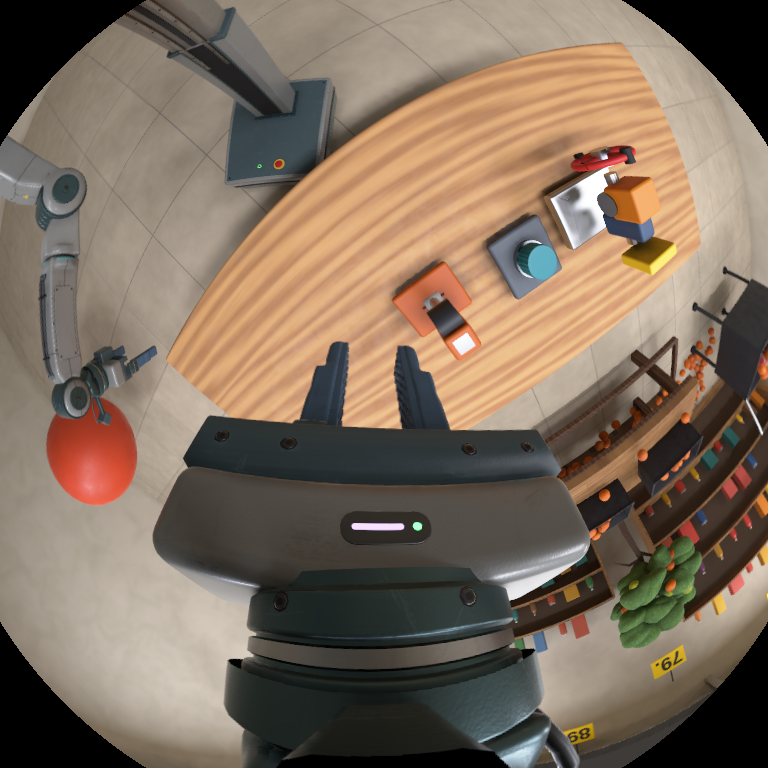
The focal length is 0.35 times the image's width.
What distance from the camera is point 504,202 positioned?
1.685ft

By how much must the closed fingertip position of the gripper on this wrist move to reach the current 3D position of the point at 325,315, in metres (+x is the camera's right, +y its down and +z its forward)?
(-0.142, -0.159, 0.505)

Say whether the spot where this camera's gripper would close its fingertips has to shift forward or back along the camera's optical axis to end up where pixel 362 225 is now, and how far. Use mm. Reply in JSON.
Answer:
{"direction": "forward", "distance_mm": 385}

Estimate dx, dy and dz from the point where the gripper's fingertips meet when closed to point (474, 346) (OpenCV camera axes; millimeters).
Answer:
(181, -56, 337)

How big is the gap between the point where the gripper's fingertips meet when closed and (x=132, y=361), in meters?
0.520

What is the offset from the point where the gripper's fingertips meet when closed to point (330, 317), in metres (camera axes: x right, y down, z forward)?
(-0.129, -0.154, 0.509)

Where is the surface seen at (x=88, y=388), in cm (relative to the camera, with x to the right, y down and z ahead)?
(-52.2, 0.8, 27.5)

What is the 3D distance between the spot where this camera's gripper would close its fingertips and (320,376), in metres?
0.049

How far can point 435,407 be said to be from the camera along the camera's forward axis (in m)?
0.110

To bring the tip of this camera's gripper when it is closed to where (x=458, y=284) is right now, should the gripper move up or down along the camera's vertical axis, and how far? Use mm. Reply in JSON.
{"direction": "up", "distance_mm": 220}

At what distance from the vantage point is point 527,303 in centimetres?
66.3

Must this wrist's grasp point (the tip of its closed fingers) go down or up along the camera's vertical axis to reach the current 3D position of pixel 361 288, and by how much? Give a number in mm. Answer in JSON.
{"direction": "up", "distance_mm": 217}

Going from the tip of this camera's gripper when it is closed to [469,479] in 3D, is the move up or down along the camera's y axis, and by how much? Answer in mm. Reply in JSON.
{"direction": "down", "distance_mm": 40}

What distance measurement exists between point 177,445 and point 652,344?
460.7 centimetres

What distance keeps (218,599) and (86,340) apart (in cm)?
365.5

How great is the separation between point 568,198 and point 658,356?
203.0cm

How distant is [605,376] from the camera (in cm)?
181.1

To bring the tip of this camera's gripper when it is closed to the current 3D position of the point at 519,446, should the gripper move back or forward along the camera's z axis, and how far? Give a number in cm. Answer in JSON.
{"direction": "back", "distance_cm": 8.7}

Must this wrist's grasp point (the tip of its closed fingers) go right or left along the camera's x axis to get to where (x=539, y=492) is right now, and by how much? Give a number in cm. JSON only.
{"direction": "right", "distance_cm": 4.9}

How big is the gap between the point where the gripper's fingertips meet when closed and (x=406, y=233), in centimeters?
52.3
